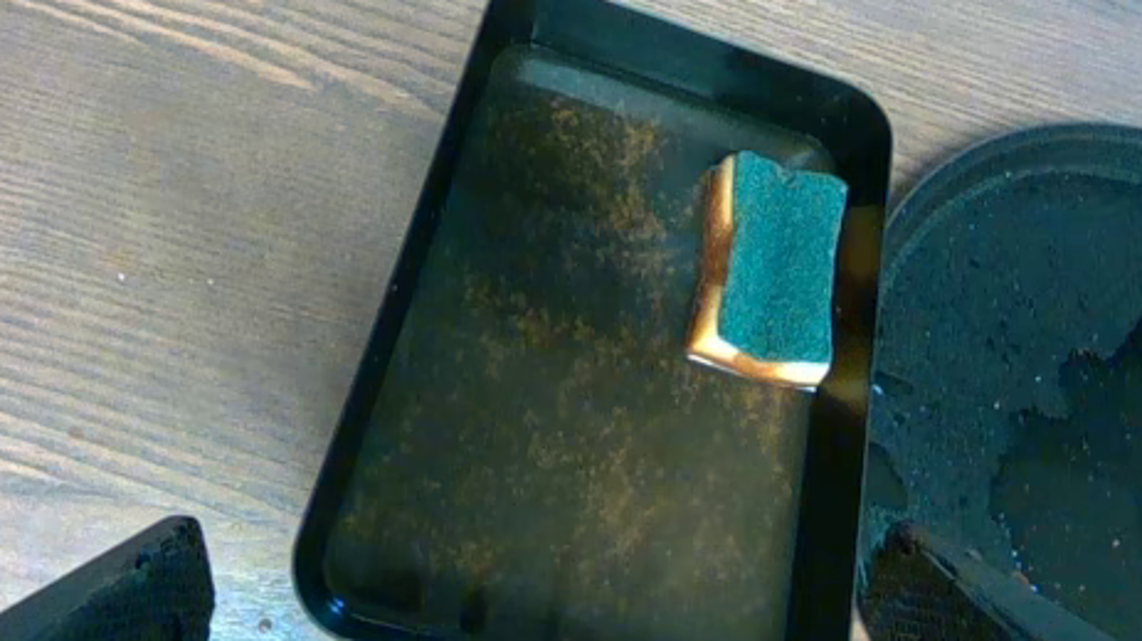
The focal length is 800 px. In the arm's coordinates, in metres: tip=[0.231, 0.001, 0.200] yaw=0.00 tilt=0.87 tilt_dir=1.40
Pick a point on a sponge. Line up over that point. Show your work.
Sponge: at (773, 205)
Going straight down, the gripper lands at: (421, 594)
Error right in the picture ≈ 0.134 m
Error up in the picture ≈ 0.154 m
Picture right, in the arm's axes = (cos(yaw), sin(yaw)) = (cos(0.00), sin(0.00)) = (1.000, 0.000)
Picture up, in the arm's axes = (-sin(yaw), cos(yaw)) = (0.000, 1.000)
Move = error right * picture right + error up * picture up = 0.134 * (1.000, 0.000) + 0.154 * (0.000, 1.000) = (0.134, 0.154) m
Goal = tip + move = (0.231, 0.001) + (0.134, 0.154) = (0.365, 0.155) m
Length of the move = sqrt(0.134^2 + 0.154^2) = 0.204 m
Lined up before the move (within 0.02 m)? 0.204 >= 0.02, so no
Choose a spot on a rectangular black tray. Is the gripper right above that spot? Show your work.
Rectangular black tray: at (580, 528)
Going straight down, the gripper lands at: (421, 594)
Error right in the picture ≈ 0.058 m
Error up in the picture ≈ 0.024 m
Picture right, in the arm's axes = (cos(yaw), sin(yaw)) = (cos(0.00), sin(0.00)) = (1.000, 0.000)
Picture up, in the arm's axes = (-sin(yaw), cos(yaw)) = (0.000, 1.000)
Move = error right * picture right + error up * picture up = 0.058 * (1.000, 0.000) + 0.024 * (0.000, 1.000) = (0.058, 0.024) m
Goal = tip + move = (0.231, 0.001) + (0.058, 0.024) = (0.289, 0.025) m
Length of the move = sqrt(0.058^2 + 0.024^2) = 0.063 m
Lined up (within 0.02 m)? 0.063 >= 0.02, so no
